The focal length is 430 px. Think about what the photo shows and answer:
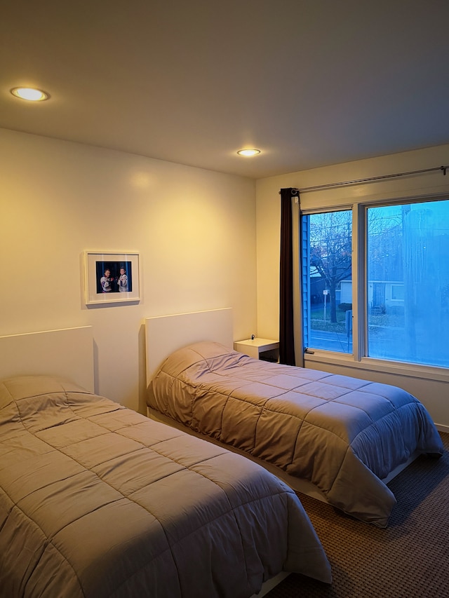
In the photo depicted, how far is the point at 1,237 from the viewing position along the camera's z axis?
3.03 m

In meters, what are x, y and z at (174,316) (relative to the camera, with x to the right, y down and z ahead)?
(-0.47, 0.16, 4.03)

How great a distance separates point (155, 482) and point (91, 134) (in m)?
2.49

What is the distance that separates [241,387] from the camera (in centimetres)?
333

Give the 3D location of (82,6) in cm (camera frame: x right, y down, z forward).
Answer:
(-53, -110, 162)

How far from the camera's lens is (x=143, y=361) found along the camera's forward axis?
3.88 meters

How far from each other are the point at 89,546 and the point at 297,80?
2.34 m

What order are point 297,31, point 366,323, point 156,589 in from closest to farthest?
point 156,589 → point 297,31 → point 366,323

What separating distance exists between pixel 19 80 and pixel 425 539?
3276mm

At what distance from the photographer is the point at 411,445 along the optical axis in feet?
9.97

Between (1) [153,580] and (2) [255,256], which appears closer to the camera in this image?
(1) [153,580]

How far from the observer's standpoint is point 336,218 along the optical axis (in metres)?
4.45

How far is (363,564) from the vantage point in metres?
2.18

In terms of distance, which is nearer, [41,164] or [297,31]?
[297,31]

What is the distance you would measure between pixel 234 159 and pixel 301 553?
3.19m

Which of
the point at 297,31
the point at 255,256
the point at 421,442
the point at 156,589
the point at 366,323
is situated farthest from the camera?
the point at 255,256

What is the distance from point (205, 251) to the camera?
443cm

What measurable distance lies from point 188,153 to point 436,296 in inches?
99.3

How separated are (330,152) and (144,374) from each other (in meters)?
2.59

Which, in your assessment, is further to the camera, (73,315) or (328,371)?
(328,371)

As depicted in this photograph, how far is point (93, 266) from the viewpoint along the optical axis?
351 cm

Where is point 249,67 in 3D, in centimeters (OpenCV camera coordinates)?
(12, -115, 214)

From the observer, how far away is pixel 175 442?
2352 millimetres
